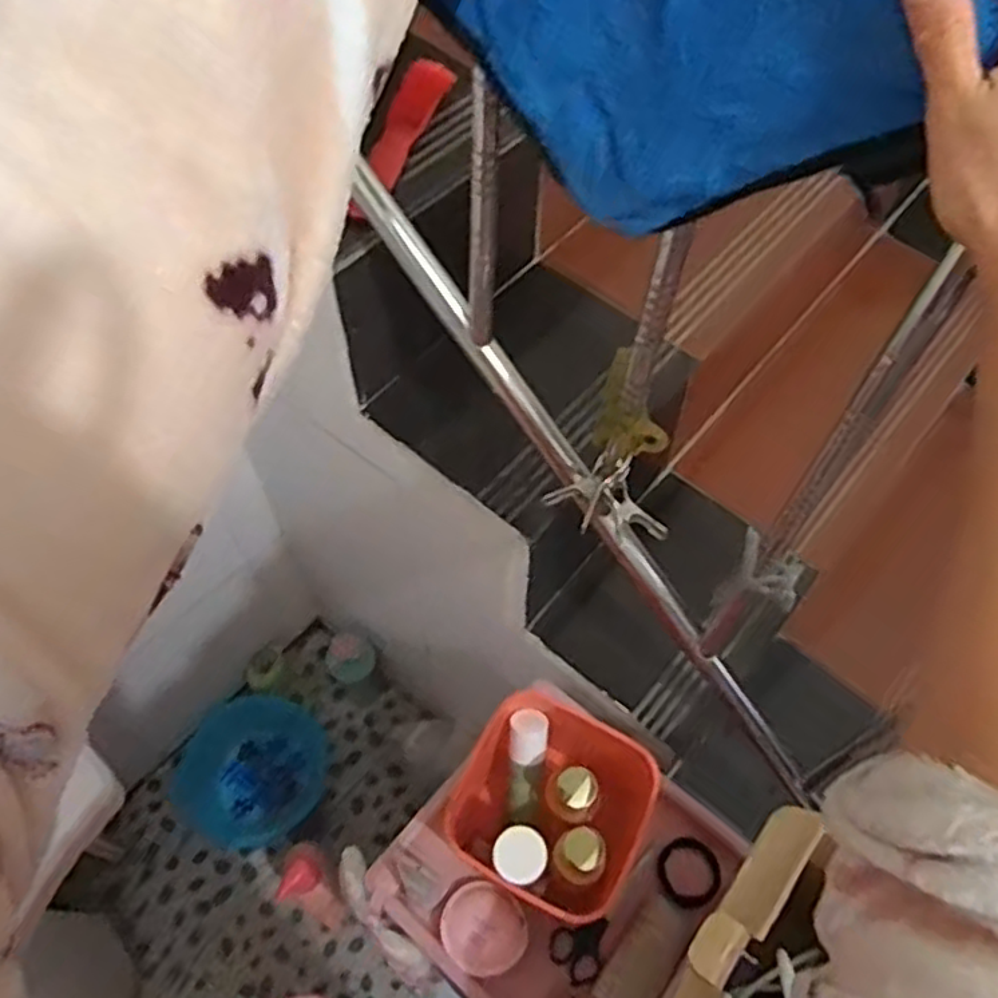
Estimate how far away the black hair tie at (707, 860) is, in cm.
78.1
